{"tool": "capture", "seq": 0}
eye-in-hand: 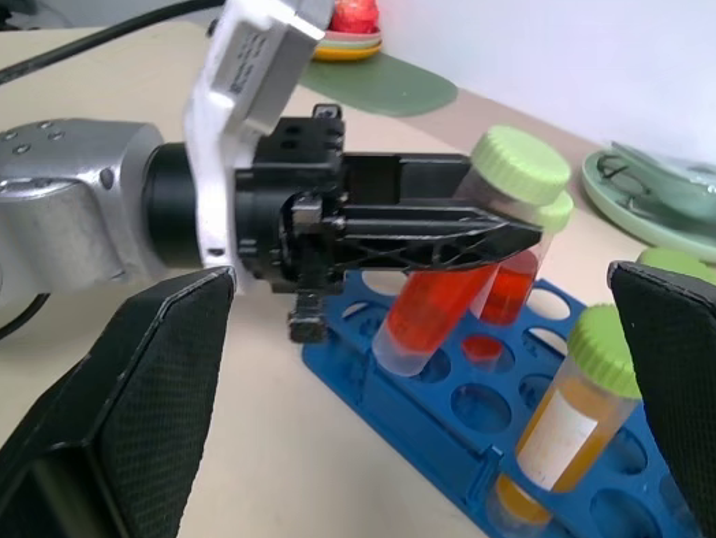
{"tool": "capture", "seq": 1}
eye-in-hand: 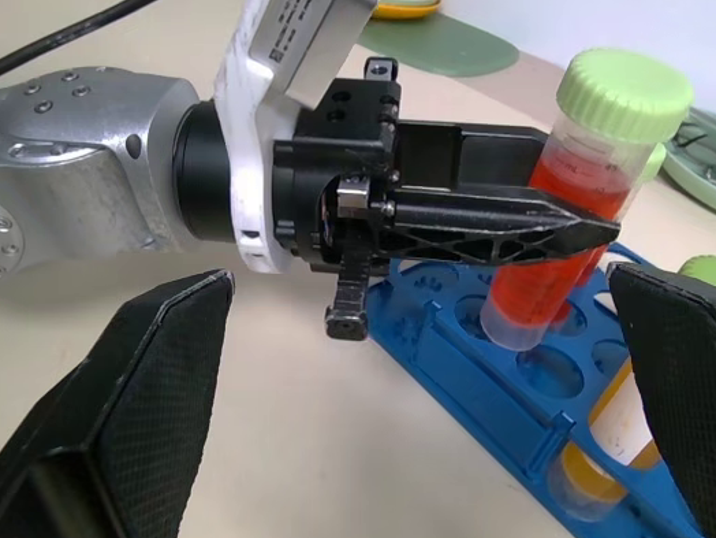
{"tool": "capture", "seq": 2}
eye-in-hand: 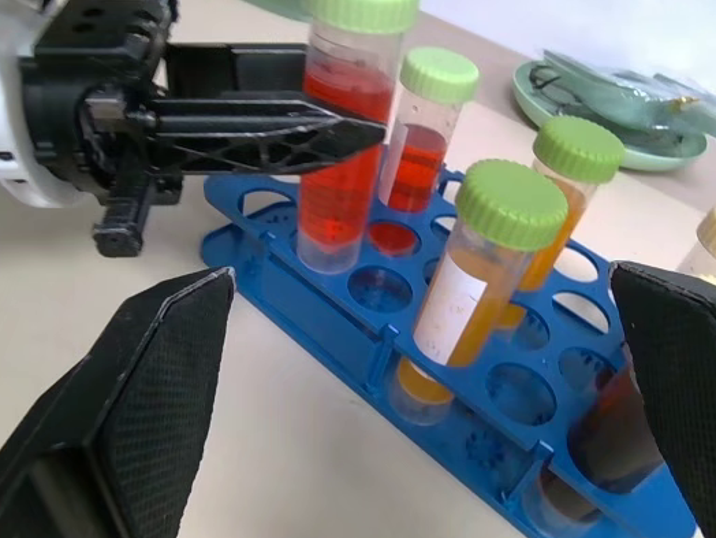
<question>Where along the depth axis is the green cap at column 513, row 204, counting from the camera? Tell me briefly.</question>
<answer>Looks like 16 cm.</answer>
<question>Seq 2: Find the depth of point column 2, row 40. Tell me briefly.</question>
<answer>It's about 14 cm away.</answer>
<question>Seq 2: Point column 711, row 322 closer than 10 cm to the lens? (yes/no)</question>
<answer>Yes.</answer>
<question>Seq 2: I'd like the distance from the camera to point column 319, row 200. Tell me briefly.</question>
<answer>21 cm from the camera.</answer>
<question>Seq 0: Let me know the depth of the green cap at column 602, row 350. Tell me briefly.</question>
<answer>I'd say 17 cm.</answer>
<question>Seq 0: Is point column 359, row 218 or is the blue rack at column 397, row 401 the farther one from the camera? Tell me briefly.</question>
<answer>The blue rack at column 397, row 401 is further.</answer>
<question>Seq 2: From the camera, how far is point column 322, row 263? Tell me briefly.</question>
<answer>Around 23 cm.</answer>
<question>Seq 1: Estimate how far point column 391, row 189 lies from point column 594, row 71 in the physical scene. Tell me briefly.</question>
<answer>Just about 7 cm.</answer>
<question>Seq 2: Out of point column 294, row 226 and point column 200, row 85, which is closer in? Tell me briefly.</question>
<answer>Looks like point column 200, row 85.</answer>
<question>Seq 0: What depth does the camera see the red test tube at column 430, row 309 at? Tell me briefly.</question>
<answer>Looks like 23 cm.</answer>
